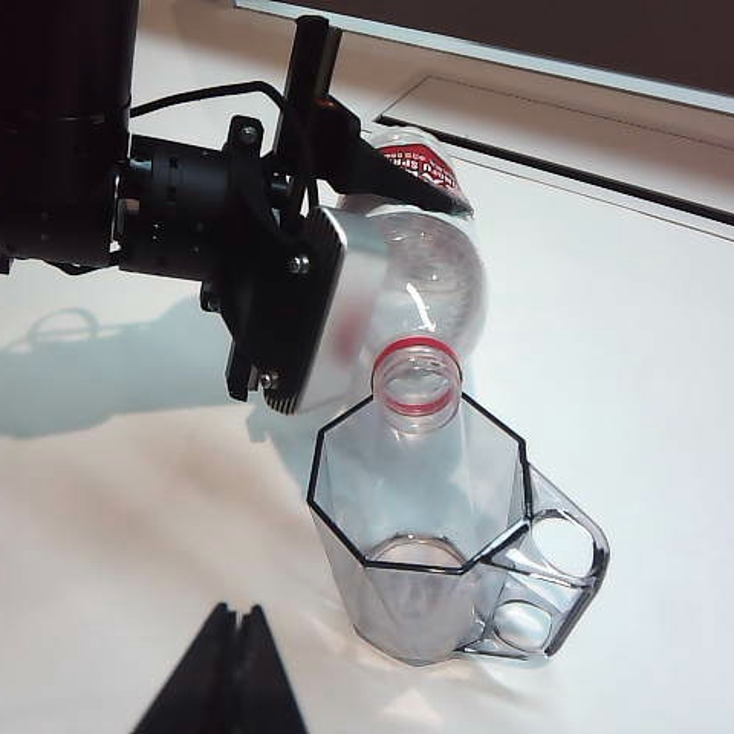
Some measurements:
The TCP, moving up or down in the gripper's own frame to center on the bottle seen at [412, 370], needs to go 51mm down.
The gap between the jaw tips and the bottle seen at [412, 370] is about 165mm.
